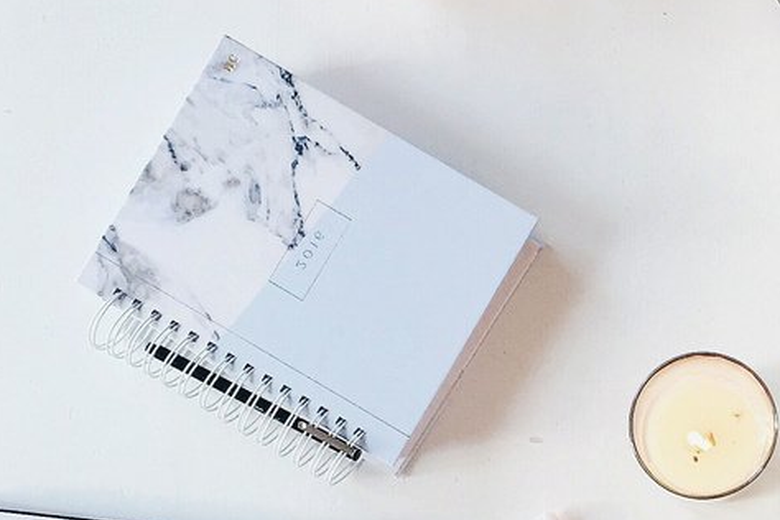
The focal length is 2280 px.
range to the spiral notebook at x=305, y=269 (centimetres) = 130
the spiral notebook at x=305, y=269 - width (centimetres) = 19
